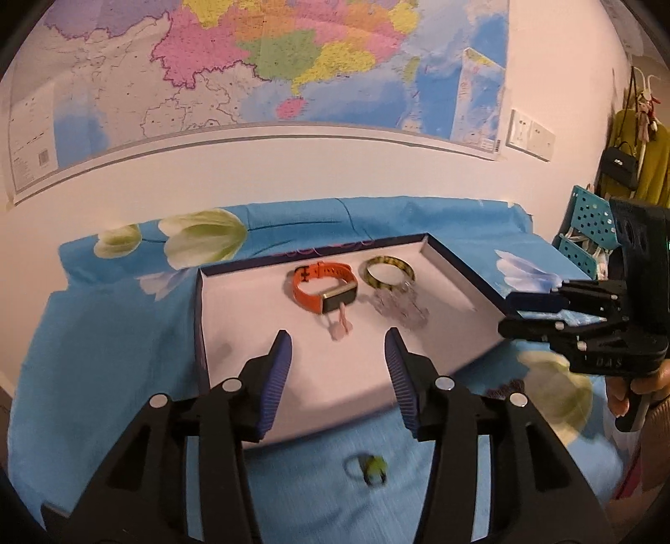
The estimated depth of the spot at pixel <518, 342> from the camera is 23.1 cm.
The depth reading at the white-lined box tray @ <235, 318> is 22.7 cm.
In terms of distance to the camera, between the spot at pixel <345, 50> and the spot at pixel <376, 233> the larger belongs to the spot at pixel <376, 233>.
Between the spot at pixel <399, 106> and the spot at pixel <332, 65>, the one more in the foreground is the spot at pixel <332, 65>.
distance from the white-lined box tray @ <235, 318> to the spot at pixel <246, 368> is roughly 15.1 cm
